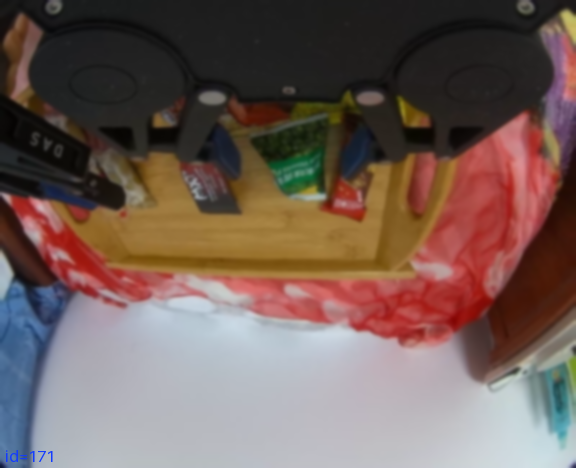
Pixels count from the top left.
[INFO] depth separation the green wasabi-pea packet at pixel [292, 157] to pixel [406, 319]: 9.1in
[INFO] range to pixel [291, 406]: 15.6in
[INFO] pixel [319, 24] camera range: 1.5in
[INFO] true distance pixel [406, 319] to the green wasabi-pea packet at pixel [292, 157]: 13.8in
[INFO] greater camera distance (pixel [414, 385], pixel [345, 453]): pixel [414, 385]
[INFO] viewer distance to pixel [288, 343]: 18.9in
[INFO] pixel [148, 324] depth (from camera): 19.9in
